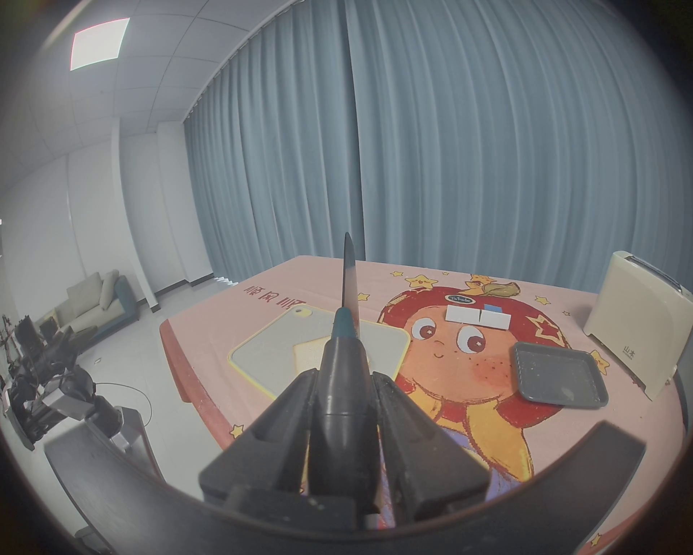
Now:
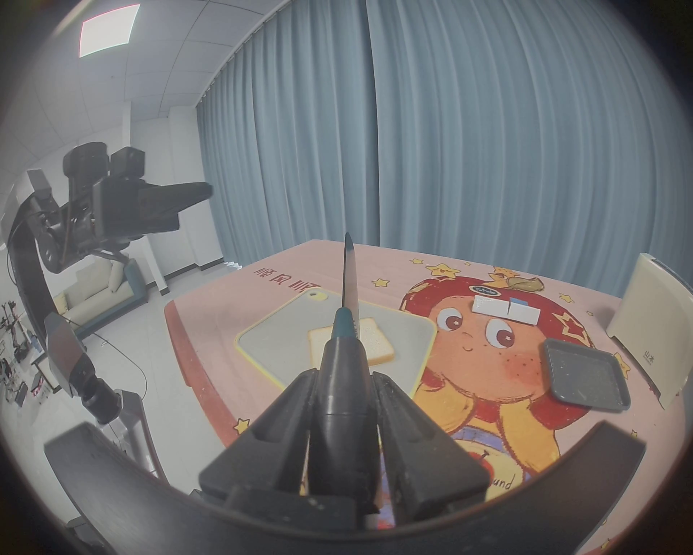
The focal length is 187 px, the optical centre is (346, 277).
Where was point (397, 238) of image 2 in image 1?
[382, 251]
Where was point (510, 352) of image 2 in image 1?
[480, 356]
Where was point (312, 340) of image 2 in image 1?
[297, 354]
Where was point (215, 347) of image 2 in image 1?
[210, 363]
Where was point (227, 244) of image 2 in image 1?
[216, 260]
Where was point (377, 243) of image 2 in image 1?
[362, 257]
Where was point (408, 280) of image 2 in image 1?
[387, 293]
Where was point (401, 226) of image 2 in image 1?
[385, 237]
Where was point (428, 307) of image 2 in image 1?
[404, 318]
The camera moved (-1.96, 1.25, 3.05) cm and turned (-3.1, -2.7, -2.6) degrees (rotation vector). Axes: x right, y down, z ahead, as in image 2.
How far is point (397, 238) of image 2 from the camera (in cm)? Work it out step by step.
In image 1: (382, 251)
Lens distortion: small
Corrected for the turn = (382, 251) rotated by (3.1, 2.7, 2.6) degrees = (393, 242)
Disparity in x = 393 - 397 = -4 px, too small to triangulate
Depth by eye ≈ 107.4 cm
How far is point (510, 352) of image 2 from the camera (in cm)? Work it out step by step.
In image 1: (480, 356)
Lens distortion: too large to triangulate
Depth by eye ≈ 19.1 cm
